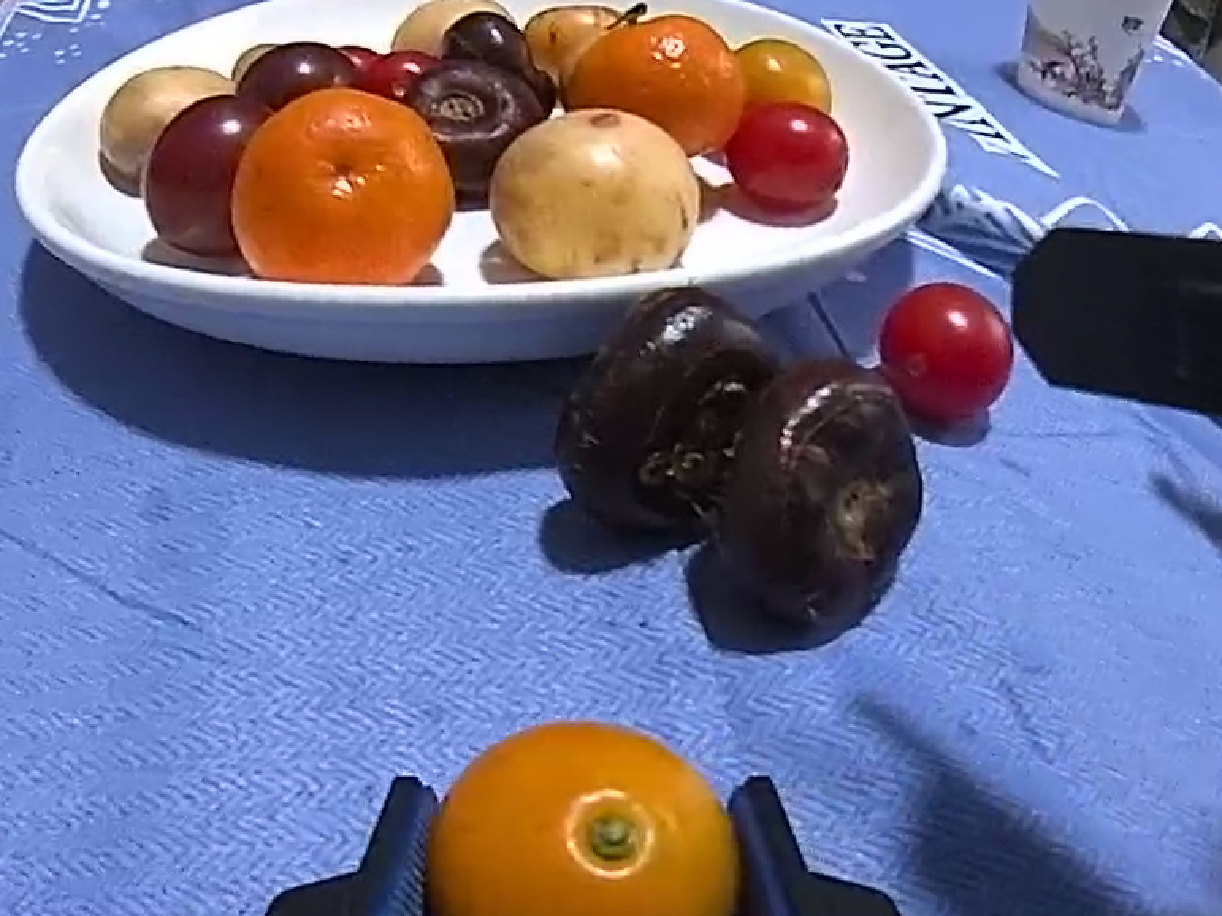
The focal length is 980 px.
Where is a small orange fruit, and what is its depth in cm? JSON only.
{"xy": [584, 872], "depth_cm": 9.6}
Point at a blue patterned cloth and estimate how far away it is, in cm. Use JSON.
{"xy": [116, 633], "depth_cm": 15.7}
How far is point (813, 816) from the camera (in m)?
0.140
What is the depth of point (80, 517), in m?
0.175
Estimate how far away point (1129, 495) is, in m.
0.192
